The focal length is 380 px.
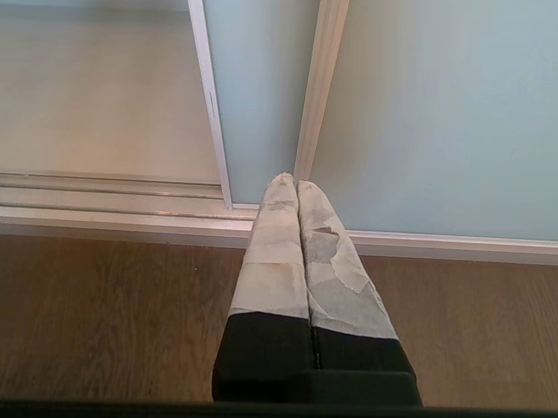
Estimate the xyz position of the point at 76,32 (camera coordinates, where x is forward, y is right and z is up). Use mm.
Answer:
(886, -496, 433)

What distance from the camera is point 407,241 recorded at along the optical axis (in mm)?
723

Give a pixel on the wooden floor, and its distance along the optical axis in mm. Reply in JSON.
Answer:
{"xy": [58, 313], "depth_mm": 678}

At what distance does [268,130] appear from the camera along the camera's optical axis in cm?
48.6

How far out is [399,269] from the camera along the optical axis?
76.2 centimetres

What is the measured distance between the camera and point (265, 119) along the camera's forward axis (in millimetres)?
466

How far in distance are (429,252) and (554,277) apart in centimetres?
26.9

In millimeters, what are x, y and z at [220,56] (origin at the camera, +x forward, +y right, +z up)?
(377, -59, 155)

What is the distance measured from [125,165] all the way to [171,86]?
8.64 inches

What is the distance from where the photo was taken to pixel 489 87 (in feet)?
1.185

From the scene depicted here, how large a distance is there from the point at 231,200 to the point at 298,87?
1.043 feet

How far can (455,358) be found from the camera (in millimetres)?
704

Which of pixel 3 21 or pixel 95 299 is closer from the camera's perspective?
pixel 95 299

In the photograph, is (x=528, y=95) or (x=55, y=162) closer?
(x=528, y=95)

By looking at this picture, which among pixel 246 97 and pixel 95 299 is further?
pixel 95 299

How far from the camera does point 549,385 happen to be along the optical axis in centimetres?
70.2

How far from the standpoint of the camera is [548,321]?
0.749 m

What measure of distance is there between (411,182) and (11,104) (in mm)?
835
